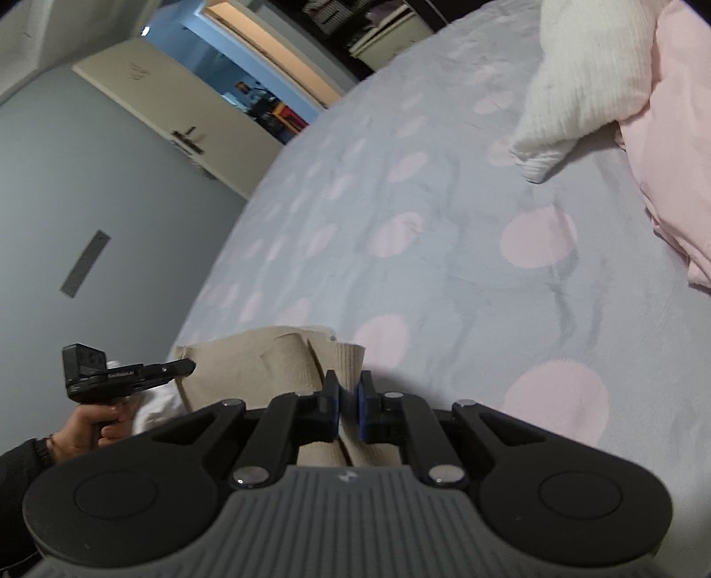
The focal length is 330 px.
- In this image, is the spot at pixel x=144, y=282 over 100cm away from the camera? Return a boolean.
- true
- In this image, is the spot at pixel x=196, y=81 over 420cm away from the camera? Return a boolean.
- false
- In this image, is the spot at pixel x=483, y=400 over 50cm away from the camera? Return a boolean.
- false
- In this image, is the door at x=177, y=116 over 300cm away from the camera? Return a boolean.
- false
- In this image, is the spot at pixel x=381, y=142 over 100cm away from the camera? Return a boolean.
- false
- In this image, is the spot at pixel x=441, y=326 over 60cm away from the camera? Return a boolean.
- false
